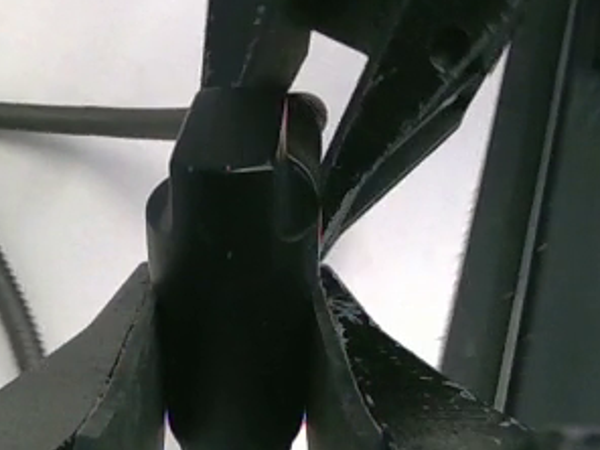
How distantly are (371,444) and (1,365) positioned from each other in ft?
0.999

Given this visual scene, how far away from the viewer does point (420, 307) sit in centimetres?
38.9

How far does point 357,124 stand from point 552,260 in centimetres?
27.1

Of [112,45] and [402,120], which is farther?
[112,45]

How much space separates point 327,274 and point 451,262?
0.271 meters

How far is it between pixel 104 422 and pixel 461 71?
0.108 meters

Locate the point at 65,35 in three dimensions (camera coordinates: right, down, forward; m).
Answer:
(-0.123, -0.100, 0.408)

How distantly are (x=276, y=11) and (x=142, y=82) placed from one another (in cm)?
25.5

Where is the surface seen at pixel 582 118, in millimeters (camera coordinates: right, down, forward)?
(155, -59, 444)

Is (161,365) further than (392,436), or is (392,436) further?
(161,365)

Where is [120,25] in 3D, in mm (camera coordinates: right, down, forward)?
(-96, -107, 416)

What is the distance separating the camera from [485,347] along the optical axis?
1.275 ft

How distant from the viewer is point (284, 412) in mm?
126

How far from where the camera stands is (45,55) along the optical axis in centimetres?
40.1

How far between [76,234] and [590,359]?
25.3 centimetres

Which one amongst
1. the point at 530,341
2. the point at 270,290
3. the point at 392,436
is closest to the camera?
the point at 392,436

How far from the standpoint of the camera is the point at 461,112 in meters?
0.215

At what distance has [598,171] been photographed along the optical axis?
43.3cm

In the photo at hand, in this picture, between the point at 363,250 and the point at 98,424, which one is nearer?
the point at 98,424

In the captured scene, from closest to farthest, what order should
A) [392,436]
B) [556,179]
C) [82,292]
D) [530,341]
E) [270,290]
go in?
[392,436]
[270,290]
[82,292]
[530,341]
[556,179]

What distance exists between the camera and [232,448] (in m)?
0.126

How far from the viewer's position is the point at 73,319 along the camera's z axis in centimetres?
35.5

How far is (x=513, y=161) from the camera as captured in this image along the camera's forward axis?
0.431m
